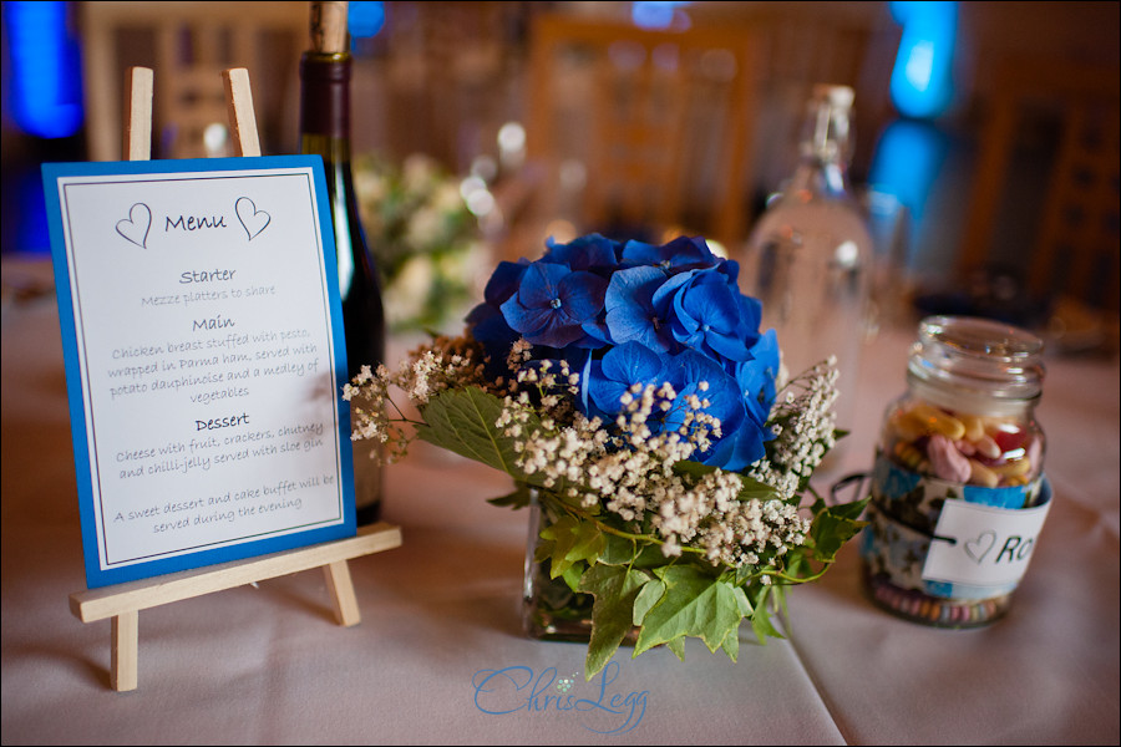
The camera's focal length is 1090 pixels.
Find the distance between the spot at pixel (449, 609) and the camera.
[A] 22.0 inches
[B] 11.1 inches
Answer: [A]
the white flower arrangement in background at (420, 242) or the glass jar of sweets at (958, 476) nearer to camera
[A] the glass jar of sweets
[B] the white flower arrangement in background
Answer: [A]
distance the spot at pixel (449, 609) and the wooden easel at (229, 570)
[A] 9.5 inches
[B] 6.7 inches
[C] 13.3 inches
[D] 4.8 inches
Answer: [D]
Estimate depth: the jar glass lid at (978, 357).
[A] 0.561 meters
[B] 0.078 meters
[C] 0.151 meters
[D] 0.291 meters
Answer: [A]
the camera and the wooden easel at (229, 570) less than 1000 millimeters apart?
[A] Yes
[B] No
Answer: [A]
